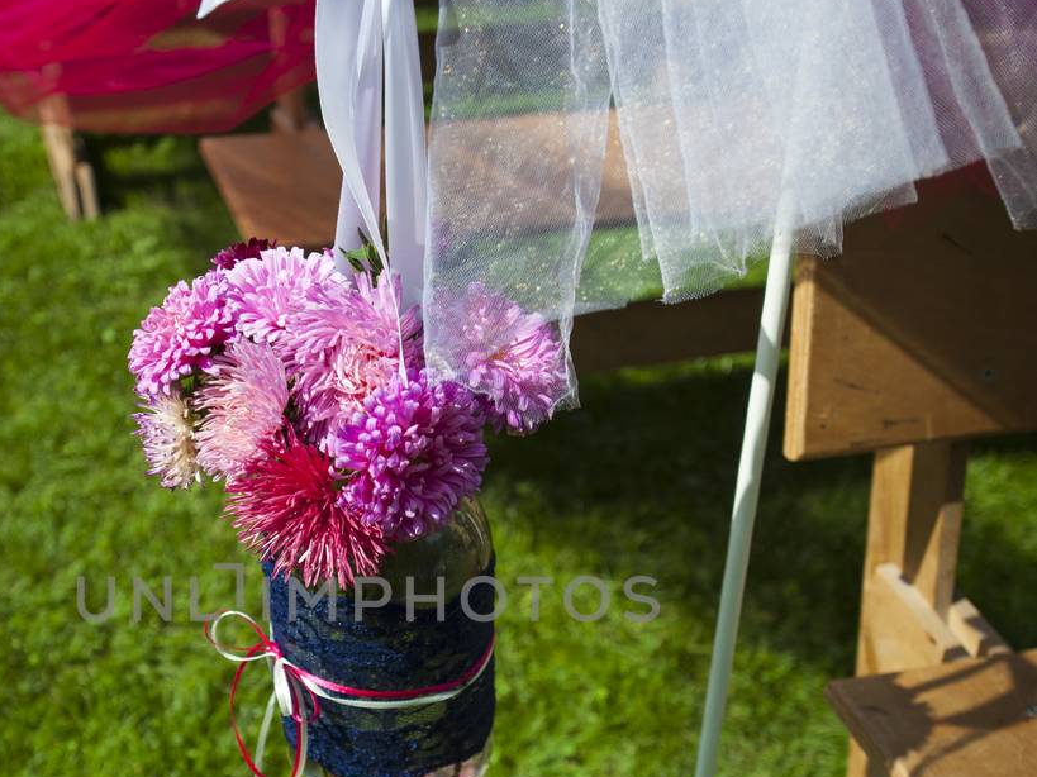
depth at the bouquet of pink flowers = 93.8 centimeters
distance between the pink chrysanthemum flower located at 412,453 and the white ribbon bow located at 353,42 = 19.5 centimeters
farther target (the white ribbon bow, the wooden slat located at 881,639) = the wooden slat
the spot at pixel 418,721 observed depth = 104.8 centimeters
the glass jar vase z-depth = 101.6 centimeters
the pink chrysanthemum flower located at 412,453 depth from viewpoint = 90.7 centimeters
